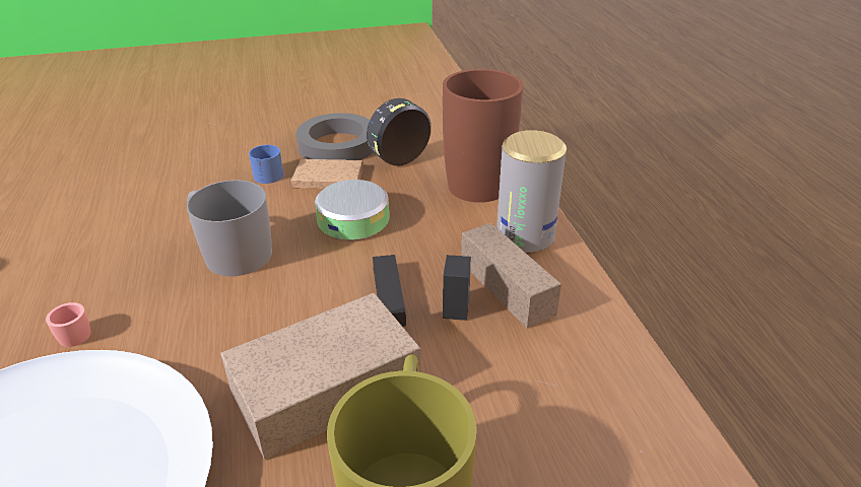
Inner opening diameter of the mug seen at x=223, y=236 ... 0.077 m
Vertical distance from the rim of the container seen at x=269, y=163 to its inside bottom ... 0.028 m
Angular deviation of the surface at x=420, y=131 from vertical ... 0 deg
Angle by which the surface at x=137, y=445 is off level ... 0 deg
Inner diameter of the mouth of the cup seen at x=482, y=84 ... 0.084 m
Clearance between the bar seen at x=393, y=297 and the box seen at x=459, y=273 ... 0.037 m
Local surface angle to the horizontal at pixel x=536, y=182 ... 90 deg
